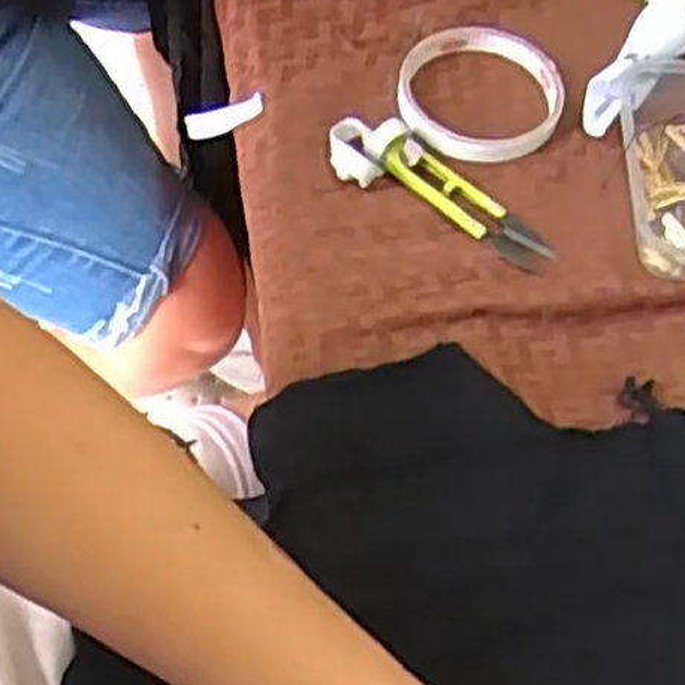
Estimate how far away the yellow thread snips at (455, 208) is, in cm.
50.5
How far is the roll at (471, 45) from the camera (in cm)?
54.1
